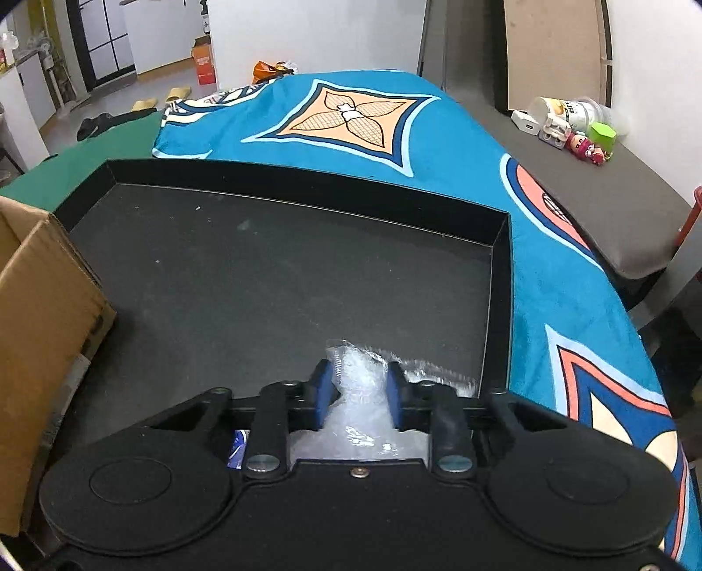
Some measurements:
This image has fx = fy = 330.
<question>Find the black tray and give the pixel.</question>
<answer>[281, 281]</answer>
